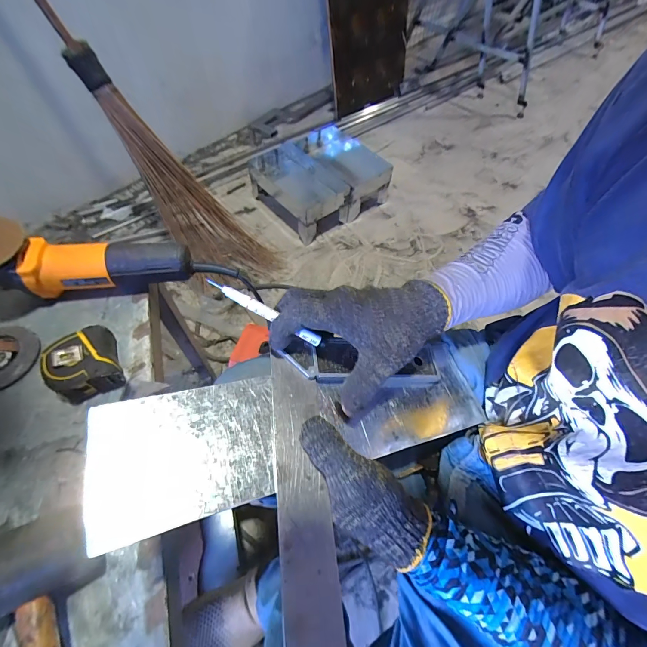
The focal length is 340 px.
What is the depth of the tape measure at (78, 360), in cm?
41.6
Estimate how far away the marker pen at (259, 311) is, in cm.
32.6
